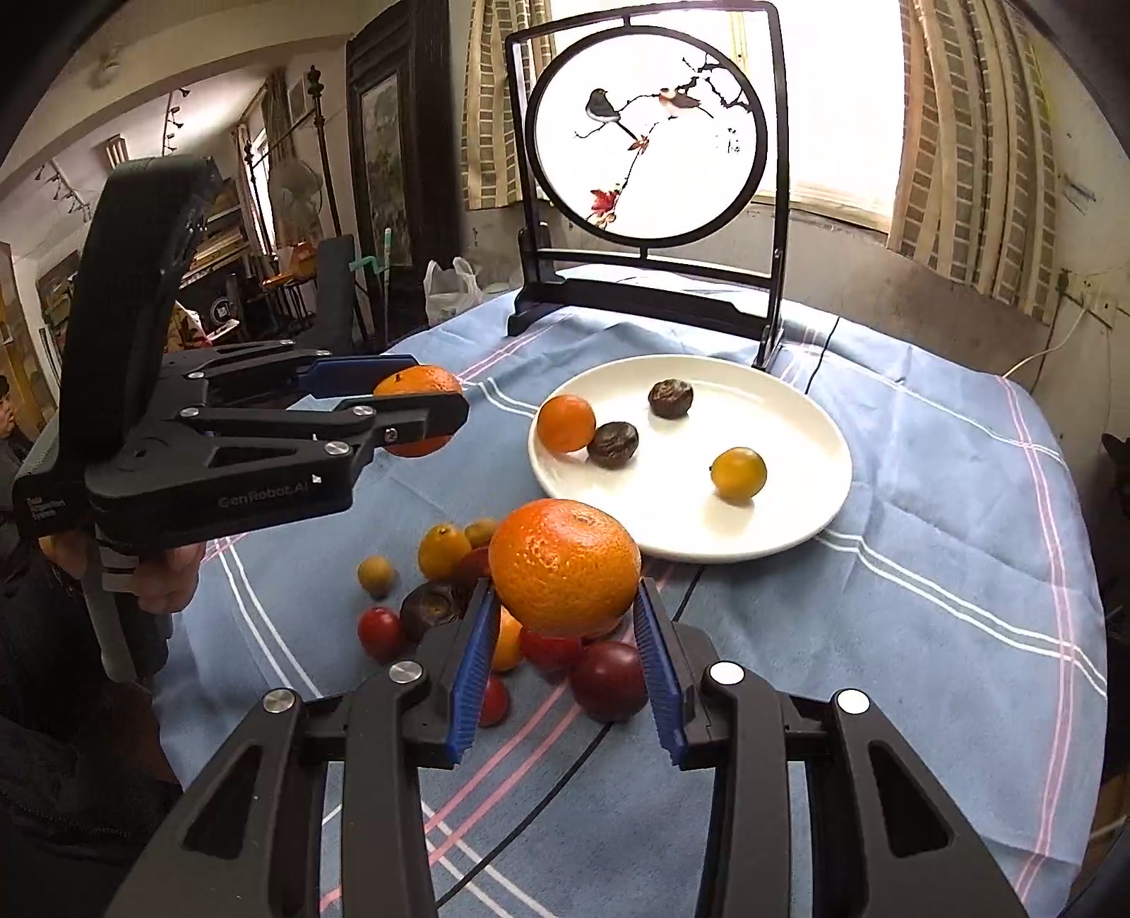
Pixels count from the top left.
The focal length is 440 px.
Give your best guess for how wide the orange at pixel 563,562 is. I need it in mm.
41mm.
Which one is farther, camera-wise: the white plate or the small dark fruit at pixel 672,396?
The small dark fruit.
